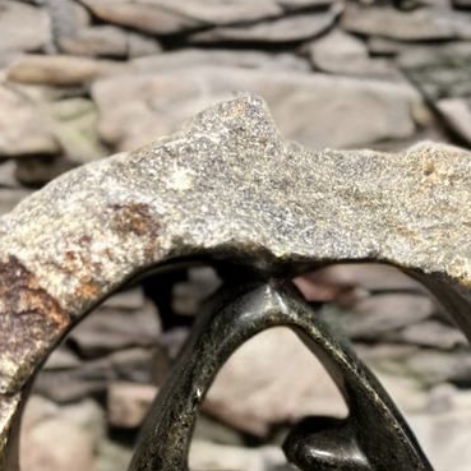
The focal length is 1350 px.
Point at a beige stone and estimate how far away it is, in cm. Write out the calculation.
Position in the image: (282, 93)
Endpoints: (93, 96), (410, 109)
Span in the image = √((410 - 93)² + (109 - 96)²) = 317 px
Physical span ≈ 19.9 cm
Depth = focal length · physical span / span in the image = 1350 · 19.9 / 317 = 84.7 cm
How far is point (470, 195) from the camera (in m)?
0.631
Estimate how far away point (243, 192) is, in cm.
59.5
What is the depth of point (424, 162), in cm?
64.2
